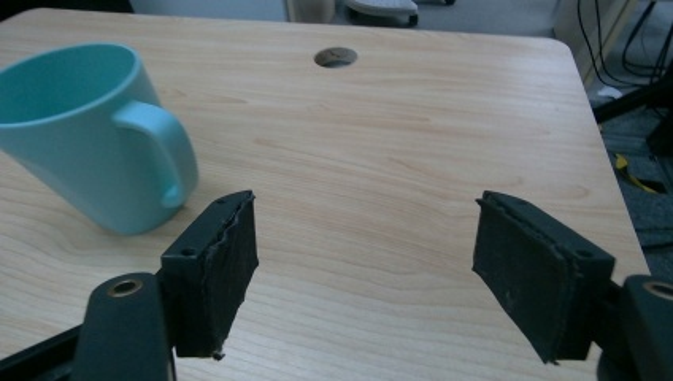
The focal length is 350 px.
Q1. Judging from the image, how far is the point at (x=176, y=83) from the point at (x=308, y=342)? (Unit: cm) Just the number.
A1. 31.9

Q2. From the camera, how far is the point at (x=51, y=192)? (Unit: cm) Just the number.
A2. 27.3

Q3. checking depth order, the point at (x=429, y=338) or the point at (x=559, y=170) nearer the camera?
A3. point at (x=429, y=338)

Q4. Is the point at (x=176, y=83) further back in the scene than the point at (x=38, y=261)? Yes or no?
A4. Yes.

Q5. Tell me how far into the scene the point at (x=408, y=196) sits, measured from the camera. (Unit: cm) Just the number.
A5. 24.7

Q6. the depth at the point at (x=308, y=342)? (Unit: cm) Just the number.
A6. 18.2

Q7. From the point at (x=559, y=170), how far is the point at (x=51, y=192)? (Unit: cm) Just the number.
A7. 39.3

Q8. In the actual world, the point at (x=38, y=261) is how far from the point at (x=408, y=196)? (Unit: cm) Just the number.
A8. 25.5

